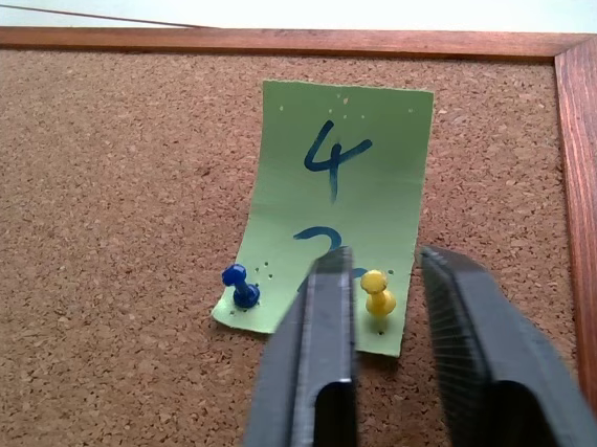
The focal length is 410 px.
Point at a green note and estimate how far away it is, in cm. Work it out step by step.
Pixel: (333, 216)
Endpoints: (250, 201), (418, 225)
Size in pixels = √((418 - 250)² + (225 - 201)²) = 170 px
True size ≈ 5.3 cm
Distance from the camera = focal length × true size / size in pixels = 410 × 5.3 / 170 = 12.8 cm
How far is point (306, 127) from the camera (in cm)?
12.5
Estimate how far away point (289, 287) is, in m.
0.12
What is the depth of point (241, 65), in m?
0.18
